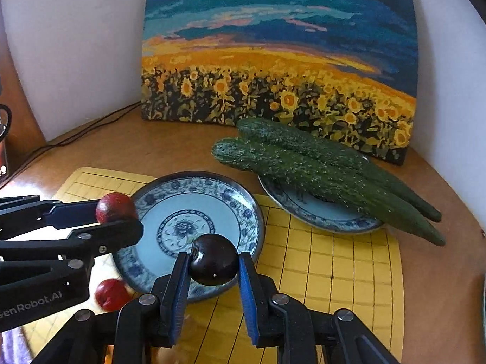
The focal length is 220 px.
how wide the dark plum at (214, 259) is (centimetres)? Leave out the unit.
2.6
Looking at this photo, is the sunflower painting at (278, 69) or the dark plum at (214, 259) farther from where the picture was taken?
sunflower painting
